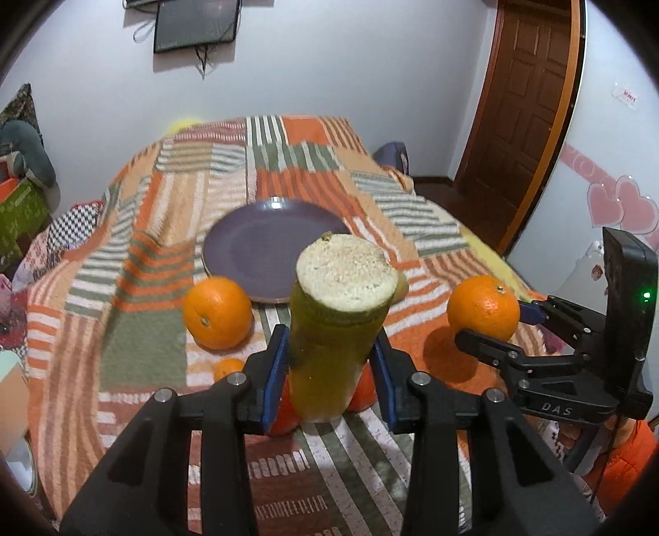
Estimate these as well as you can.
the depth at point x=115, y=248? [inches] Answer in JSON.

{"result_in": 11.6}

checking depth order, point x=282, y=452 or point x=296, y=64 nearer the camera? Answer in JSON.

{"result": "point x=282, y=452"}

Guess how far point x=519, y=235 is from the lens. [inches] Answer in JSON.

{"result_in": 42.3}

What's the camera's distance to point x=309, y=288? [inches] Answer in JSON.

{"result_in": 3.0}

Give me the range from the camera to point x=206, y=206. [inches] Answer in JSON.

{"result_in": 14.9}

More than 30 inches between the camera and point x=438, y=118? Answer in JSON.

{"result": true}

